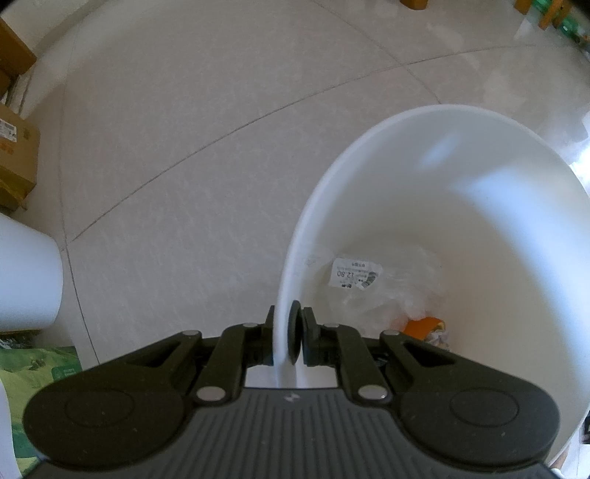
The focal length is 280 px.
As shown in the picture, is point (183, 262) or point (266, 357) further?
point (183, 262)

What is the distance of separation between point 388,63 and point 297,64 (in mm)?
148

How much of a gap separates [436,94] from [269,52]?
28.5 centimetres

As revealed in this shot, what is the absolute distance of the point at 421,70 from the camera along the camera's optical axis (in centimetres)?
33.3

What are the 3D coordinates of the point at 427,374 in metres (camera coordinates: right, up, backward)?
(0.034, -0.034, -0.063)

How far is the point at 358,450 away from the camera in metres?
0.043

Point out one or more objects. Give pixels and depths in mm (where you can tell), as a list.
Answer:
- boxes [17,158]
- floor [221,129]: 350 mm
- printed paper label [356,278]
- bin [479,192]

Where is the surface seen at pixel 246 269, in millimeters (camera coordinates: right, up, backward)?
(-66, -22, -305)

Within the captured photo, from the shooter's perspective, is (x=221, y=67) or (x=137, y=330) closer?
(x=137, y=330)

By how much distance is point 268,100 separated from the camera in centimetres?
35.0

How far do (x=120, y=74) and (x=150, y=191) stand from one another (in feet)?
1.342

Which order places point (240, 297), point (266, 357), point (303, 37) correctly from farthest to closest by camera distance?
point (303, 37) > point (240, 297) > point (266, 357)

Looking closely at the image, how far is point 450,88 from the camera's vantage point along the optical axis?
32.0cm

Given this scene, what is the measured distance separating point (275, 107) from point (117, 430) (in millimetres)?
394

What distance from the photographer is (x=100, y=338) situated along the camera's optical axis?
31.0cm

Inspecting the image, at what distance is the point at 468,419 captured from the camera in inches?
1.65

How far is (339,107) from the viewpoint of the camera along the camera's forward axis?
0.332 meters

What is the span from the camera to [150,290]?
316 millimetres
